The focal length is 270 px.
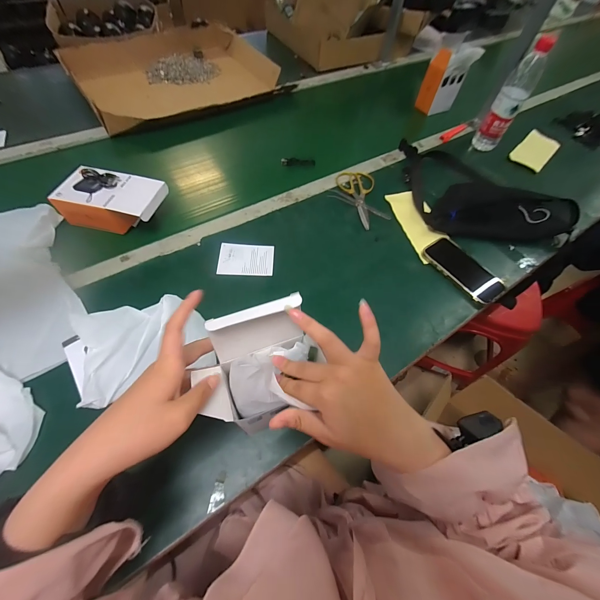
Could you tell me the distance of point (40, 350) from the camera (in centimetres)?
38.5

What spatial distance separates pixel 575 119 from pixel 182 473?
1.342m

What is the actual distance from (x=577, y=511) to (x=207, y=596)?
33.18 inches

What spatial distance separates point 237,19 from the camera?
6.540 feet

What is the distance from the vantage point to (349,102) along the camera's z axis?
98.3 centimetres

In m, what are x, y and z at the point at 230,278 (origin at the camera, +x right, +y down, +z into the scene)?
(-0.122, -0.037, 0.480)

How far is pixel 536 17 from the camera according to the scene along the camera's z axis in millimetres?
642

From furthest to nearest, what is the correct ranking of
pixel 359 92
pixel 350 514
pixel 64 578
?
pixel 359 92
pixel 350 514
pixel 64 578

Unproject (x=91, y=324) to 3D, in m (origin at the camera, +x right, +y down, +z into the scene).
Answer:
(-0.278, 0.033, 0.366)

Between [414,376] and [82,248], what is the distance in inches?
42.59

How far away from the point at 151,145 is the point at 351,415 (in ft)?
2.904

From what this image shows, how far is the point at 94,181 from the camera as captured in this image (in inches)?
19.39

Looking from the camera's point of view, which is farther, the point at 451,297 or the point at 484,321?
the point at 484,321

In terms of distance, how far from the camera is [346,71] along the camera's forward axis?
0.944 metres

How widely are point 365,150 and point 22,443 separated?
1.334m

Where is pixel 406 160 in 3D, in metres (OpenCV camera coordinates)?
(0.265, -0.348, 0.684)

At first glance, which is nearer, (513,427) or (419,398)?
(513,427)

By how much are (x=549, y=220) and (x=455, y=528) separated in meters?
0.605

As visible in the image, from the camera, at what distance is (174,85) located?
0.792 m

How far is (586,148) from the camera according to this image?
80.1 cm

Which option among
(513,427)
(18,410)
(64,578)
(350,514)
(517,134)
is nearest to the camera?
(64,578)

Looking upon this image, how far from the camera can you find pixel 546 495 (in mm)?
677

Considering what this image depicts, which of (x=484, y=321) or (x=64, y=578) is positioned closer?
(x=64, y=578)
